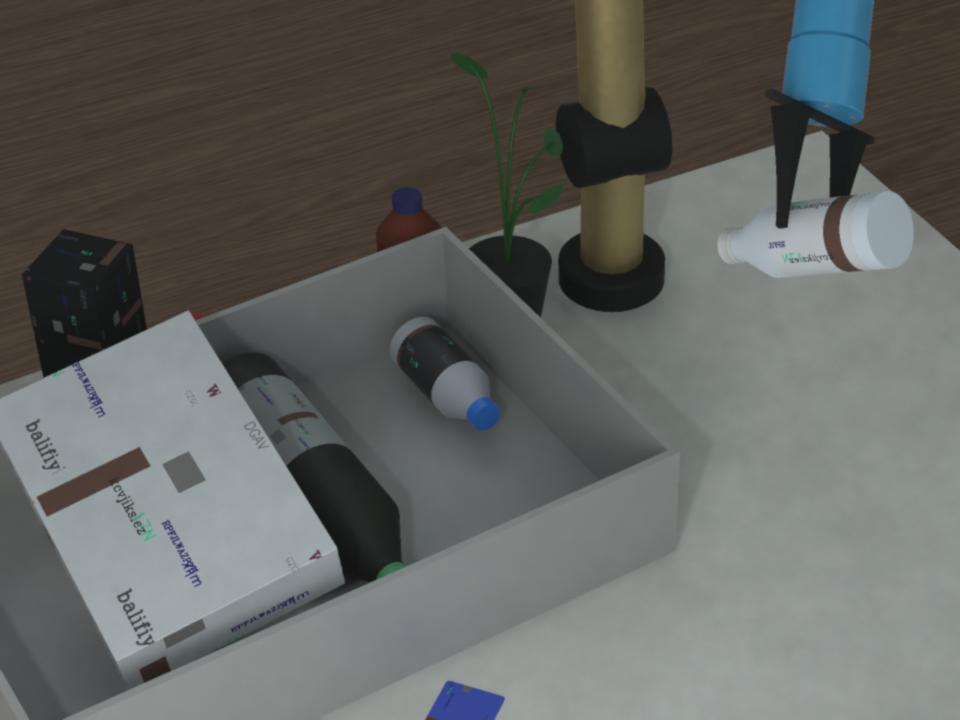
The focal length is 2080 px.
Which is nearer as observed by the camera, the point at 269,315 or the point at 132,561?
the point at 132,561

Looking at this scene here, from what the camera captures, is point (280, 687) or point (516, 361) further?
point (516, 361)

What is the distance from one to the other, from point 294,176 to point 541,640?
7.512 feet

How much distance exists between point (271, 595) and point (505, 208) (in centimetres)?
53.5

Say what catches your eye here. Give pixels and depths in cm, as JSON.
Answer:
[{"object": "box", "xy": [165, 500], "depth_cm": 172.3}]

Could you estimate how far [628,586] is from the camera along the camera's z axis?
6.058 feet

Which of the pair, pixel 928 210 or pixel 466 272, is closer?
pixel 466 272

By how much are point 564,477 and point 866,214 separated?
0.48 meters

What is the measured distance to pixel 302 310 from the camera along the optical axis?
2.02 metres

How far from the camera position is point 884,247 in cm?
159.7

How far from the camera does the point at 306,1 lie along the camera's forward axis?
449.0 centimetres

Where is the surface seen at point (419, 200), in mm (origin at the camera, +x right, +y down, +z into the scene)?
(-60, -158, 2063)

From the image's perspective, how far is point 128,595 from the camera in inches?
65.75

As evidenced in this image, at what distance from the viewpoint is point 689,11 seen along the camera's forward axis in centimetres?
441.1

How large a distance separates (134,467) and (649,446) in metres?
0.45

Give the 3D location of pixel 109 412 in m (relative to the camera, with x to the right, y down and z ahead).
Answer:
(-0.318, 0.045, 1.781)

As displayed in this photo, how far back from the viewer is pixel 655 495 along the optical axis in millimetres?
1815

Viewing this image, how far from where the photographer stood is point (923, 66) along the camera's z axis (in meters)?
4.21
